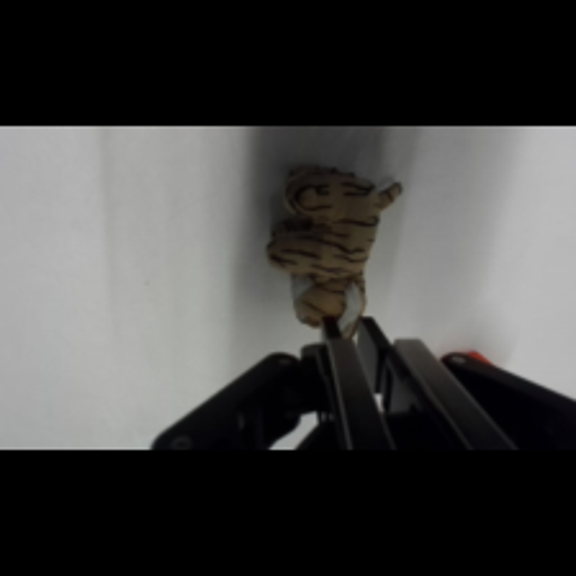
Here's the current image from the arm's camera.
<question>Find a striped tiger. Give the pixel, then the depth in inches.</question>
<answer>333,232, 8.7 in</answer>
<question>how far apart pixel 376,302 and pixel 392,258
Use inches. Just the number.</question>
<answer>1.8</answer>
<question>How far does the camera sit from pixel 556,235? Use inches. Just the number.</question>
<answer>11.7</answer>
